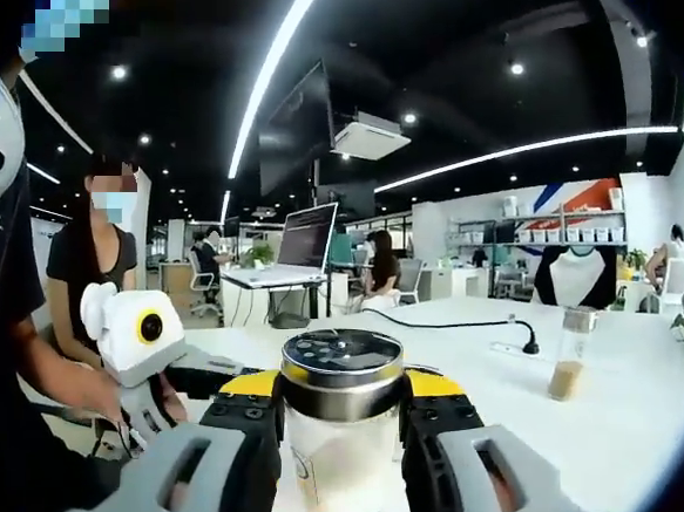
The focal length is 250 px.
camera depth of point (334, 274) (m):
2.3
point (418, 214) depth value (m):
5.7
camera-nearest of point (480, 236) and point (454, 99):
point (454, 99)
